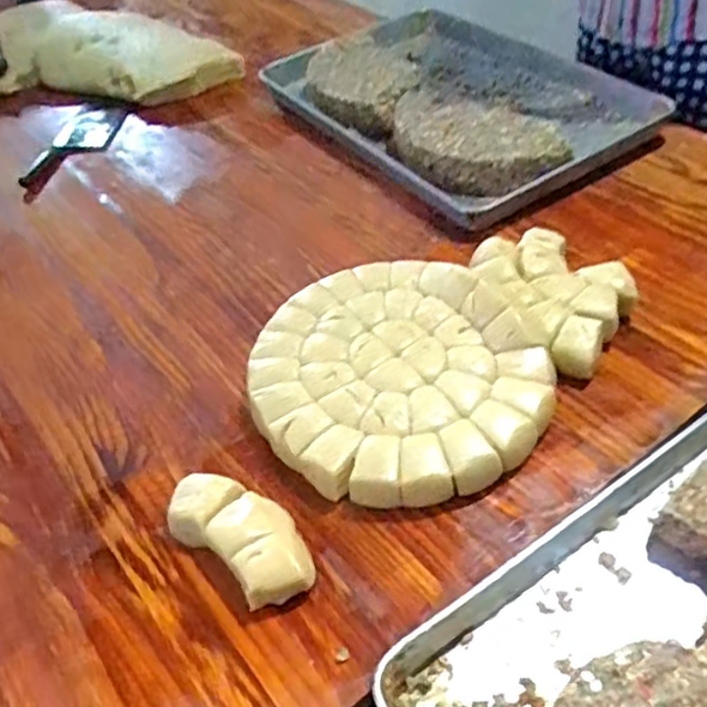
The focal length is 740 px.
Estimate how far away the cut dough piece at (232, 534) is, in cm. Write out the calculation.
Endpoints: (182, 478), (303, 592)
True size ≈ 15.2 cm
Apparent size = √((303 - 182)² + (592 - 478)²) = 166 px
Distance = focal length × true size / apparent size = 740 × 15.2 / 166 = 67.8 cm
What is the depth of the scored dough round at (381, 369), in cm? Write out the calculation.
Endpoints: (246, 383), (556, 383)
True size ≈ 32.9 cm
Apparent size = 556 - 246 = 310 px
Distance = focal length × true size / apparent size = 740 × 32.9 / 310 = 78.5 cm
